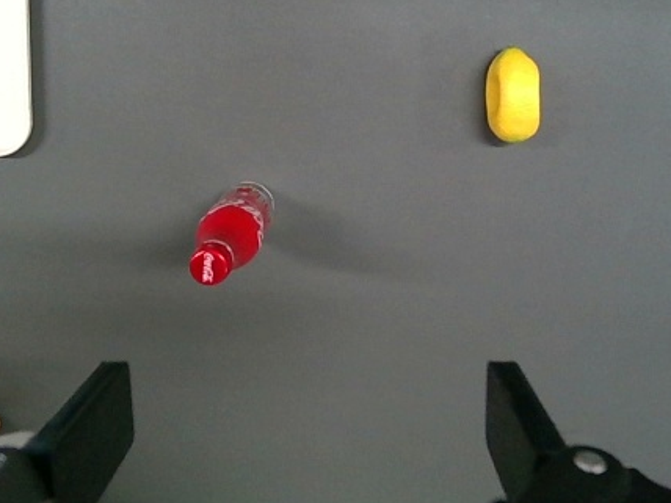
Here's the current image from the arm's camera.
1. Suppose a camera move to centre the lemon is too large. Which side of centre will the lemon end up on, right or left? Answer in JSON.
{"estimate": "left"}
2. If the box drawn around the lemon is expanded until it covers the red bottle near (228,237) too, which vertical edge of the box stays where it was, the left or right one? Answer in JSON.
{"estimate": "right"}
